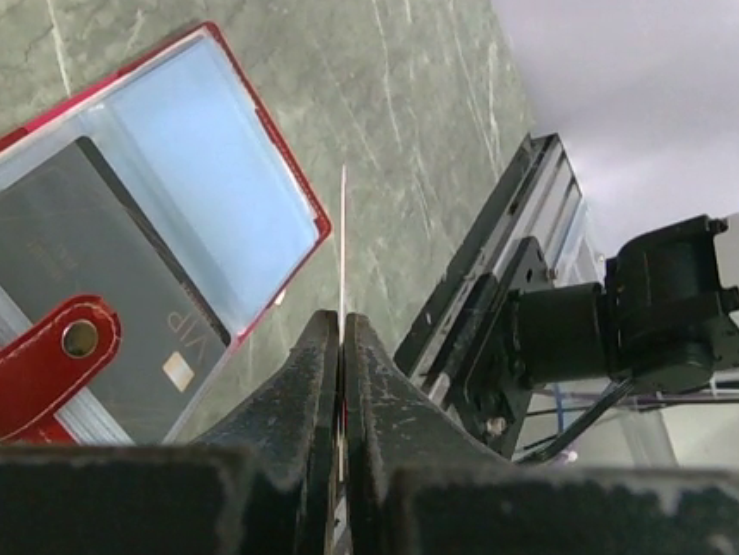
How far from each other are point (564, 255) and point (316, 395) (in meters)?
0.552

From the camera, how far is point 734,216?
37.9cm

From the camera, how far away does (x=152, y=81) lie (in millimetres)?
226

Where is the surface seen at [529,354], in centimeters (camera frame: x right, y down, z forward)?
(10.3, 4.9, 43.9)

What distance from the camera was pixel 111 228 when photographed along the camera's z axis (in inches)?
8.00

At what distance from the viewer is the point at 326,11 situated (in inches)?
13.93

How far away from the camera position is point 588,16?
2.000ft

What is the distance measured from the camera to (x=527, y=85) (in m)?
0.665

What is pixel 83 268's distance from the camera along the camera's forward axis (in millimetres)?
192

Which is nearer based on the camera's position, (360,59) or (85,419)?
(85,419)

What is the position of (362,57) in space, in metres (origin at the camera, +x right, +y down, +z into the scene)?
(-0.004, -0.125, 0.378)

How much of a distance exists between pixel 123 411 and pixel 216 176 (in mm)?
91

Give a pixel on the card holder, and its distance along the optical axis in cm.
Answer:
(214, 147), 24.3 cm

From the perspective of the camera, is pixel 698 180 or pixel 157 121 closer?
pixel 157 121

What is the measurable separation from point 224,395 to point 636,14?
530 mm

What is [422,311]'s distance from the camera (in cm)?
38.5

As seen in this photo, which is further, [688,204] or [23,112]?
[688,204]
